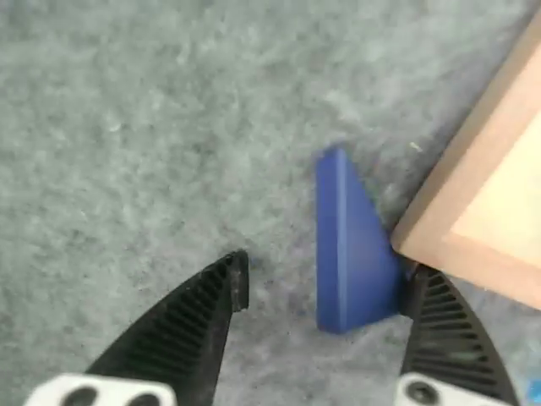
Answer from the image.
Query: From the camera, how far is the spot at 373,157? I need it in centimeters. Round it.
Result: 11 centimetres.
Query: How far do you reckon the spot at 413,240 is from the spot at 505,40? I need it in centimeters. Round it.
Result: 6 centimetres.
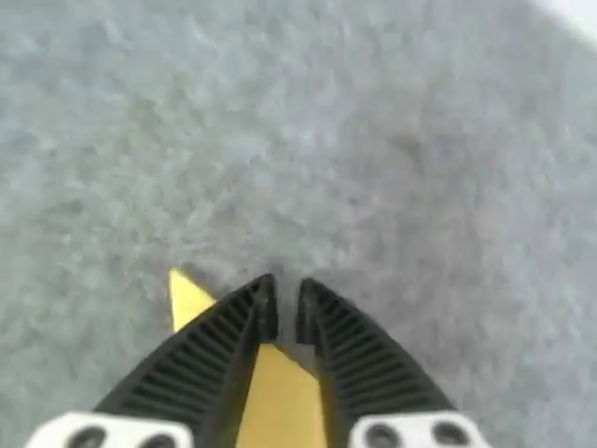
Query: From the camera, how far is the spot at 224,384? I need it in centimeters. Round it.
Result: 9 centimetres.
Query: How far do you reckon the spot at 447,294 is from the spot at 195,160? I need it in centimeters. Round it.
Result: 10 centimetres.
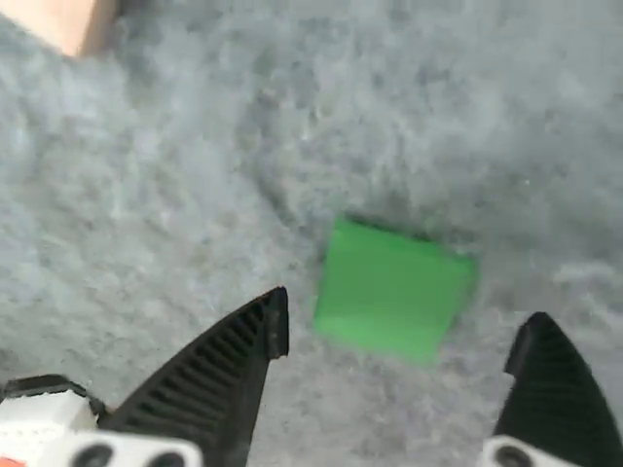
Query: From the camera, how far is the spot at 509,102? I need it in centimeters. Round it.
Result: 9 centimetres.
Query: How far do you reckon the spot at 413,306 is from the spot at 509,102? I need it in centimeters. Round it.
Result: 5 centimetres.
